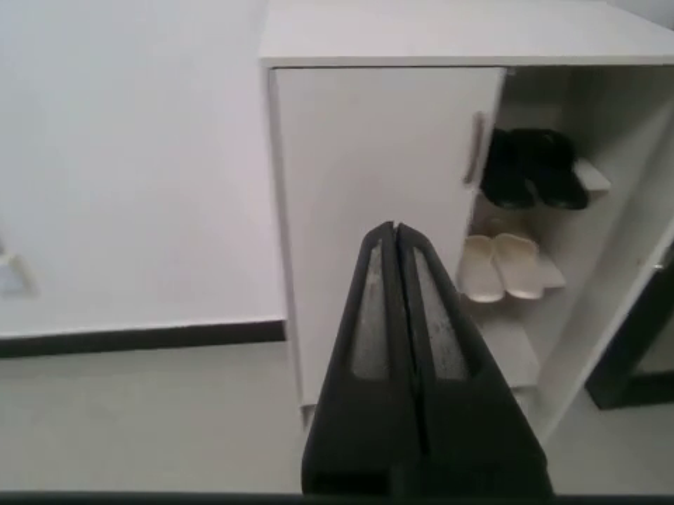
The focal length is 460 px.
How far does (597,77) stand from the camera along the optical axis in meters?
0.735

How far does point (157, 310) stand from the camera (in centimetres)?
109.0

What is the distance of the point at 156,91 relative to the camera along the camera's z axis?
777mm

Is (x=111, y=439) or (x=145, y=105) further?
(x=111, y=439)

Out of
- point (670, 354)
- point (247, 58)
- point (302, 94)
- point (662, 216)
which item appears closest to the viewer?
point (302, 94)

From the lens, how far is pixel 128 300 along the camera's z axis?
3.487 feet

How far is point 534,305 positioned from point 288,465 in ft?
2.048

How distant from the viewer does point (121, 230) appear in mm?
942

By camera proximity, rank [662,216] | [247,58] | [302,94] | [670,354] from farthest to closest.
[670,354]
[247,58]
[662,216]
[302,94]

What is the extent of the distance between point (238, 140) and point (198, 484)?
2.182 ft

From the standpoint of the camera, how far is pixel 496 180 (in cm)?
68.7

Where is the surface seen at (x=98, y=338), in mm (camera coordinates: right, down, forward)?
(-565, 205, 1118)

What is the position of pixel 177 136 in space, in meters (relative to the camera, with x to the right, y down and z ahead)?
(-0.279, -0.204, 0.826)

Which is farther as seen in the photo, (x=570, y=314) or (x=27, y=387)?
(x=27, y=387)

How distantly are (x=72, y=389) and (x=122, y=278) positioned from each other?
0.306 m

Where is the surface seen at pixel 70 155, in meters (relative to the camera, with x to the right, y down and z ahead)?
(-0.468, -0.172, 0.835)

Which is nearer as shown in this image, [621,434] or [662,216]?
[662,216]

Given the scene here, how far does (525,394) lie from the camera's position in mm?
1000

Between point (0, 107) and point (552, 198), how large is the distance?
2.891 ft

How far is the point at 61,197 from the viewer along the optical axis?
88.6 centimetres

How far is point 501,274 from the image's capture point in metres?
0.851

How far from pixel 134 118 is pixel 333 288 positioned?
0.454 m

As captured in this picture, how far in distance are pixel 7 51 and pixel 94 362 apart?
71.2cm
